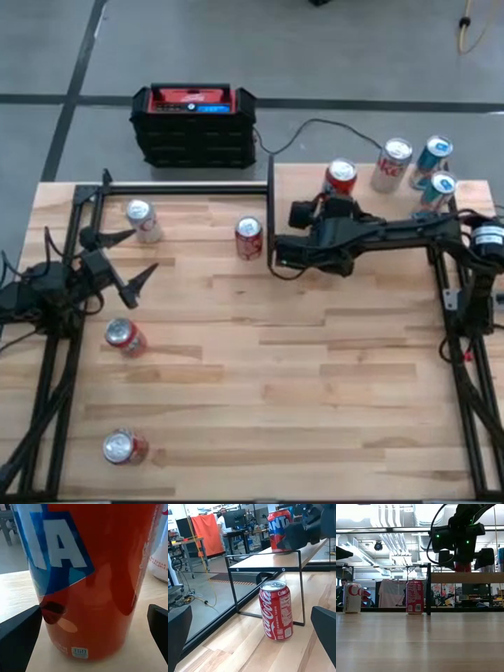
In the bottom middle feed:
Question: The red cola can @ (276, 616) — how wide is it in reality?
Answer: It's about 0.061m across.

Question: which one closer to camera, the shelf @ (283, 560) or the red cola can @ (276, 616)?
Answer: the red cola can

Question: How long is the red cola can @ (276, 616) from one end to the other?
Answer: Approximately 0.129m.

